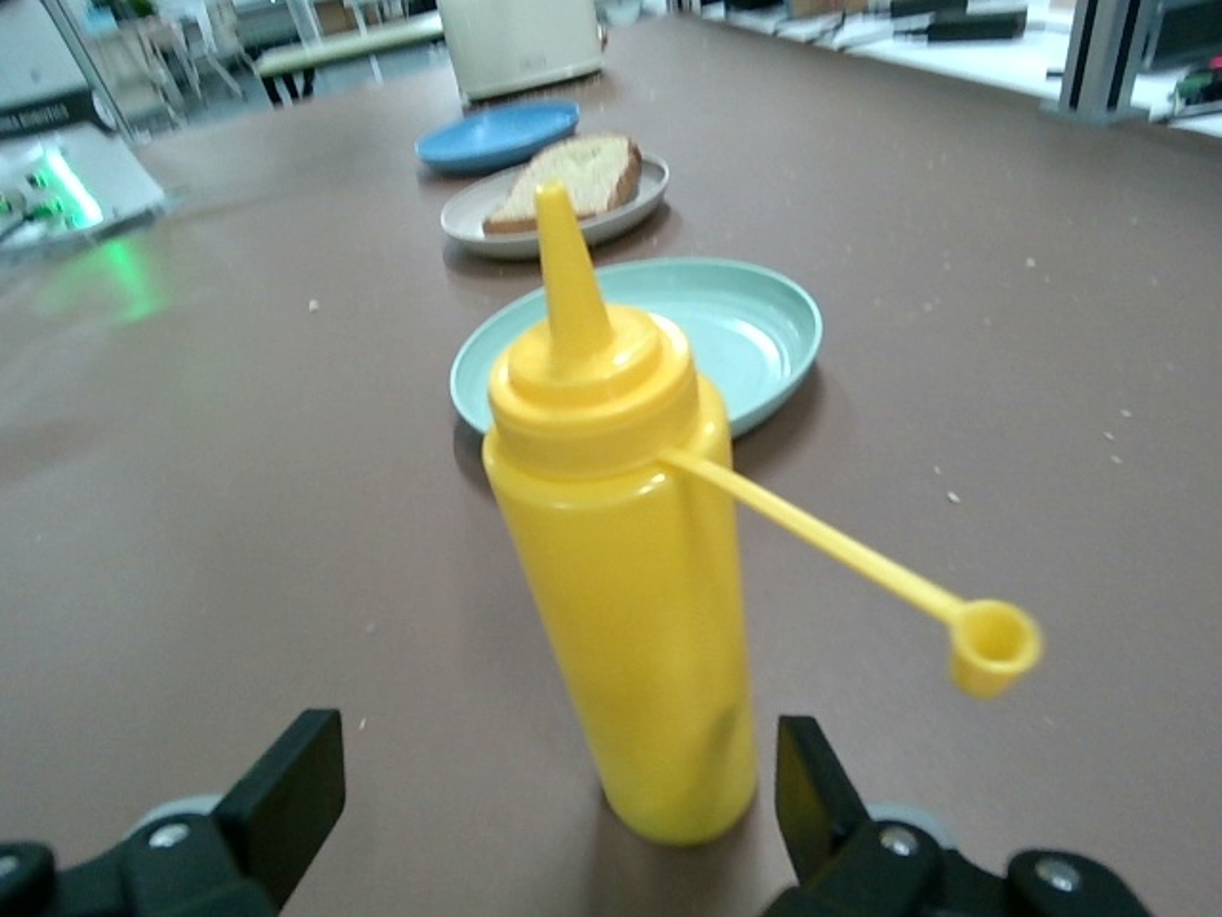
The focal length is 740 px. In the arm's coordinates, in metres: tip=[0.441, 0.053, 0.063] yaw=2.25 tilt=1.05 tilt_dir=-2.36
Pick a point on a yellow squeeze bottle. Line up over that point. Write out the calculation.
Yellow squeeze bottle: pixel (625, 543)
Spot straight below the gripper: (624, 871)
Offset right in the image: about 0.023 m
Offset up in the image: about 0.001 m
Image right, in the arm's axes = (cos(yaw), sin(yaw)) = (cos(2.25), sin(2.25)) = (-0.628, 0.778)
Image up, in the arm's axes = (-sin(yaw), cos(yaw)) = (-0.778, -0.628)
Move = offset right * image right + offset up * image up = 0.023 * (-0.628, 0.778) + 0.001 * (-0.778, -0.628) = (-0.015, 0.017) m
New position = tip + move = (0.441, 0.053) + (-0.015, 0.017) = (0.426, 0.070) m
Distance to move = sqrt((-0.015)^2 + 0.017^2) = 0.023 m
Lined up already (within 0.02 m)? 0.023 >= 0.02, so no
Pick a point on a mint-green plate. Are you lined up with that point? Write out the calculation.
Mint-green plate: pixel (753, 325)
Spot straight below the gripper: (624, 871)
Offset right in the image: about 0.082 m
Offset up in the image: about 0.287 m
Image right, in the arm's axes = (cos(yaw), sin(yaw)) = (cos(2.25), sin(2.25)) = (-0.628, 0.778)
Image up, in the arm's axes = (-sin(yaw), cos(yaw)) = (-0.778, -0.628)
Move = offset right * image right + offset up * image up = 0.082 * (-0.628, 0.778) + 0.287 * (-0.778, -0.628) = (-0.275, -0.116) m
New position = tip + move = (0.441, 0.053) + (-0.275, -0.116) = (0.166, -0.063) m
Distance to move = sqrt((-0.275)^2 + (-0.116)^2) = 0.298 m
Lined up (within 0.02 m)? 0.298 >= 0.02, so no
